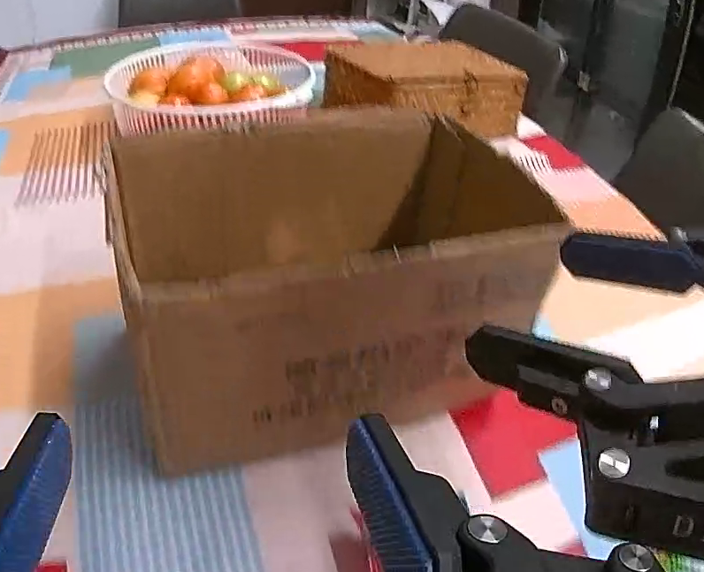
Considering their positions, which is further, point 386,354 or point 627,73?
point 627,73

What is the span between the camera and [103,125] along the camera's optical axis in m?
0.632

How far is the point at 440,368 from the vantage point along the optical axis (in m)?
0.306

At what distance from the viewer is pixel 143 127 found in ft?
1.764

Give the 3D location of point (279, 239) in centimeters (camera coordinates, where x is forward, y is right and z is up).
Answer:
(38.2, -5.1, 3.3)

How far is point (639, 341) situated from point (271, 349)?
0.366 metres

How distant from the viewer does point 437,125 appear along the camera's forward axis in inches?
14.61

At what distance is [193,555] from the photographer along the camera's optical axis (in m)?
0.260

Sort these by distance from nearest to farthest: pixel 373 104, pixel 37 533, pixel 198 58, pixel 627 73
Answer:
pixel 37 533 → pixel 373 104 → pixel 198 58 → pixel 627 73

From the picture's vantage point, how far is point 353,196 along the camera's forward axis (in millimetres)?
385

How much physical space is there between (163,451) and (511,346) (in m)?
0.198

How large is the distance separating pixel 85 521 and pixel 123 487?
0.102ft

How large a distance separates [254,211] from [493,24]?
0.807m

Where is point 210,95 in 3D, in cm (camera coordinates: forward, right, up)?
(54.6, -14.6, 20.7)

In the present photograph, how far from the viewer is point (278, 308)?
8.73 inches

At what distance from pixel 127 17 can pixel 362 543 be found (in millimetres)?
1629

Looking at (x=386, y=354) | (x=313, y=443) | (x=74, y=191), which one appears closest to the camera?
(x=386, y=354)

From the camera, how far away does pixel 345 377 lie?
0.274 m

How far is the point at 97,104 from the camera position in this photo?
69.1cm

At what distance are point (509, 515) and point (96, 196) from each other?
472 mm

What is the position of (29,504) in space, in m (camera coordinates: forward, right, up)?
(0.080, -0.056, -0.041)

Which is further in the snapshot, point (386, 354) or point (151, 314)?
point (386, 354)
